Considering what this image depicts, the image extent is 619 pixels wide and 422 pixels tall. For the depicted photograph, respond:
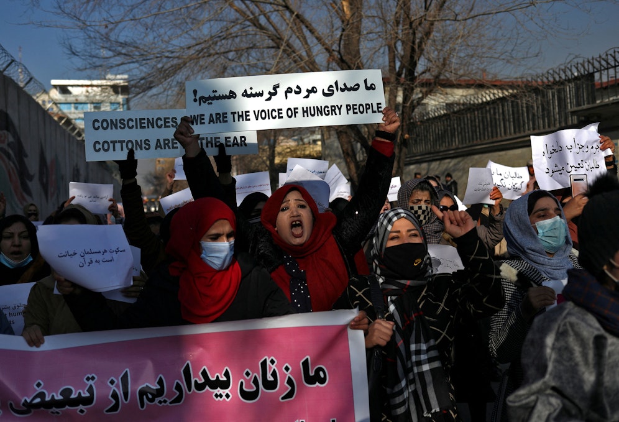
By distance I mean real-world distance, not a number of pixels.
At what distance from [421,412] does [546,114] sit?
13.7 metres

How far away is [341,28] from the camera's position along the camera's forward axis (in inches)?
429

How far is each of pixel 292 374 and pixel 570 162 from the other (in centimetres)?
381

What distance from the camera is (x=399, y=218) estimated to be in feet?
9.73

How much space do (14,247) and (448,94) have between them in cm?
986

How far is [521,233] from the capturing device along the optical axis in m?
3.28

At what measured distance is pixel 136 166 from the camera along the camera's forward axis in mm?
3920

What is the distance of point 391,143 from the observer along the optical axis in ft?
11.2

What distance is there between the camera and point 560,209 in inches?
132

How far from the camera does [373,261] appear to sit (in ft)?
9.96

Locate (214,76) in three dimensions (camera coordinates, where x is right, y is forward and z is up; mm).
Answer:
(-1783, 11547, 2537)

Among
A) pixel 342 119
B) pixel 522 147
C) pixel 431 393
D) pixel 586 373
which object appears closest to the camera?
pixel 586 373

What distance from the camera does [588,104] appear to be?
12586 mm

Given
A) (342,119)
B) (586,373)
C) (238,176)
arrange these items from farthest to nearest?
(238,176)
(342,119)
(586,373)

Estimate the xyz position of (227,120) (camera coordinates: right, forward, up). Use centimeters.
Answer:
(-53, 395, 58)

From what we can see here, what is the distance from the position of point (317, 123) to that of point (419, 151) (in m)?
18.1

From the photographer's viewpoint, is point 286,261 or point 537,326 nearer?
point 537,326

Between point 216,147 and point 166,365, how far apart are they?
1.89 m

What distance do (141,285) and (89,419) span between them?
2.86ft

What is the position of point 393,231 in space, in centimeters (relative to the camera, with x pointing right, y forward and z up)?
(40, 294, -10)

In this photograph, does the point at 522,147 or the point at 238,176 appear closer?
the point at 238,176

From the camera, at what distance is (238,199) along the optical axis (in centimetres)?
691

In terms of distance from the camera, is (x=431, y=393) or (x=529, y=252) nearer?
(x=431, y=393)
